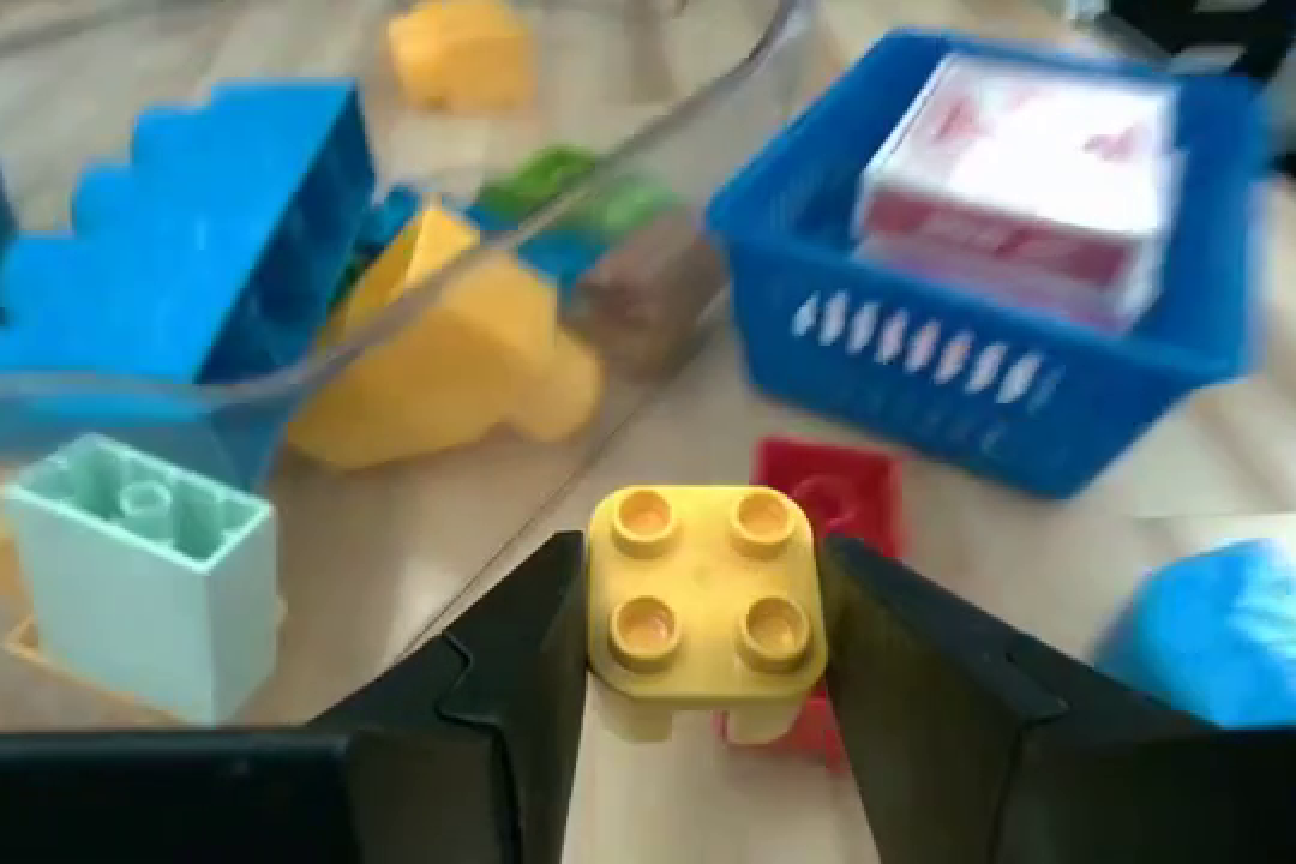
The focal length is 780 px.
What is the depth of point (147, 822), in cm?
3.5
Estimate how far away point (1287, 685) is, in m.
0.12
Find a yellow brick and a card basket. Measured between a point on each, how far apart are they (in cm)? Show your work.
Yellow brick: pixel (704, 589), depth ≈ 10.3 cm
Card basket: pixel (994, 361), depth ≈ 16.7 cm
Offset across the image ≈ 7.7 cm
Depth offset = 16.7 - 10.3 = 6.4 cm
Distance = √(offset across the image² + depth offset²) = √(7.7² + 6.4²) = 10.0 cm
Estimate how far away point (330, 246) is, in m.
0.20
